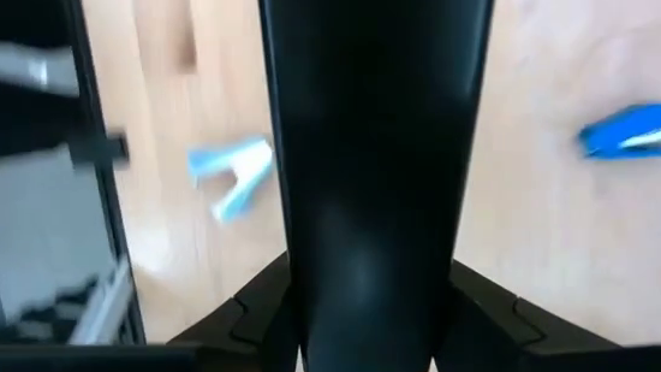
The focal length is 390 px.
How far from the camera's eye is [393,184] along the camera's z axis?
67 mm

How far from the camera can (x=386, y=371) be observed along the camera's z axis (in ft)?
0.28

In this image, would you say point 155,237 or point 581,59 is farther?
point 155,237

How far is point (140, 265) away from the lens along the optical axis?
311 millimetres

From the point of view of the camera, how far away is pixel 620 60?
0.19 m

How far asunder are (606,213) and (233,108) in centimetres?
22.6

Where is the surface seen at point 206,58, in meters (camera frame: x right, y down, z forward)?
(-0.083, -0.085, 0.259)

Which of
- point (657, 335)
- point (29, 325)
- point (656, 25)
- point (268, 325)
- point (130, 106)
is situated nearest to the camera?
point (268, 325)

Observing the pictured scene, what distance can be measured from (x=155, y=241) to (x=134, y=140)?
0.260 feet

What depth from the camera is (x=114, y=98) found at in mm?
288

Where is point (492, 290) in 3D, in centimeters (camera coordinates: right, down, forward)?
(3.2, 2.1, 7.8)

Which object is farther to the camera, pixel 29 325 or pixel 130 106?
pixel 29 325

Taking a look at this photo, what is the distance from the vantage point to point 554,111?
0.20 meters

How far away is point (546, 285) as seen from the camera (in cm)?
22.1

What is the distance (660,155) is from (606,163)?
0.069ft

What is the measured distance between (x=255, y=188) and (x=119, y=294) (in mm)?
156

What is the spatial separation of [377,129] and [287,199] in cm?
2.0

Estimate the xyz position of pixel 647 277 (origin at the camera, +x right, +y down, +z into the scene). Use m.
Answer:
(0.167, 0.048, 0.206)

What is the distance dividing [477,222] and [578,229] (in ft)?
0.17

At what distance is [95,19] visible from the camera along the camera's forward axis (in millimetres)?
280

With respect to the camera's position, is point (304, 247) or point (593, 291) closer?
point (304, 247)

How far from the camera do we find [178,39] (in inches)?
10.35

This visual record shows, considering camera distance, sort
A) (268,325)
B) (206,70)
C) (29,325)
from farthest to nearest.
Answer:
(29,325) > (206,70) > (268,325)
